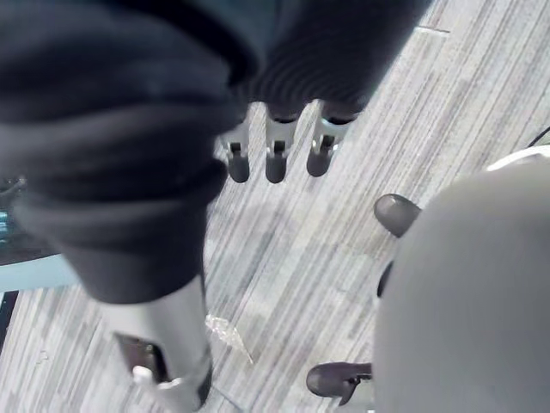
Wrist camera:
* **depth at point [344, 206]:** 55.5 centimeters
* **point [15, 304] distance from lens:** 99.5 centimeters
* **further back: point [138, 344] or point [370, 304]:** point [370, 304]
* **point [207, 372] distance from lens:** 7.2 centimeters
* **point [397, 229] camera distance:** 50.2 centimeters
* **camera range to point [70, 318]:** 86.3 centimeters
